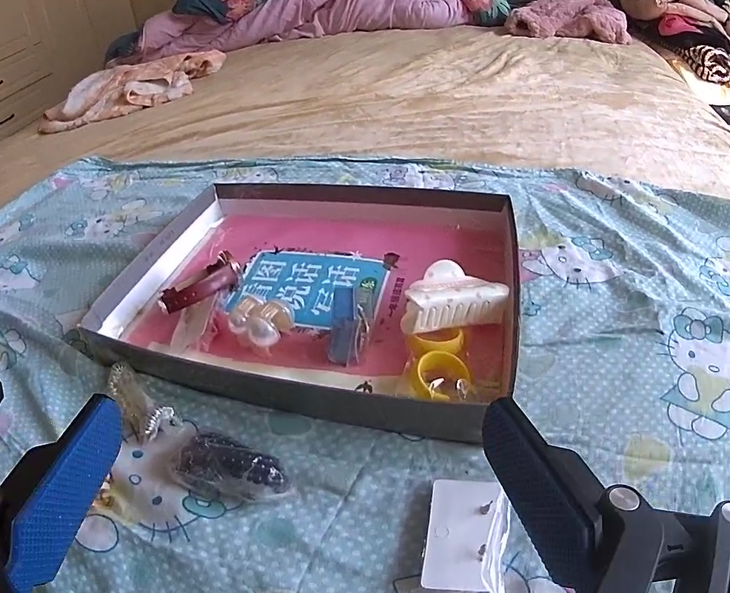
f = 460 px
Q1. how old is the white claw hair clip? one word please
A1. unknown

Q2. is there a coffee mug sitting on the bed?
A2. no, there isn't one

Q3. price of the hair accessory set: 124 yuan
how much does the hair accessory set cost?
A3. the hair accessory set costs 124 yuan.

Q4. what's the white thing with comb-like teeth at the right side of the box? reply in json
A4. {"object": "hair claw clip"}

Q5. Distance from the shallow grey box at (299, 394) to the earring card at (462, 534) in metres? Answer in JSON.
A5. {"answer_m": 0.120}

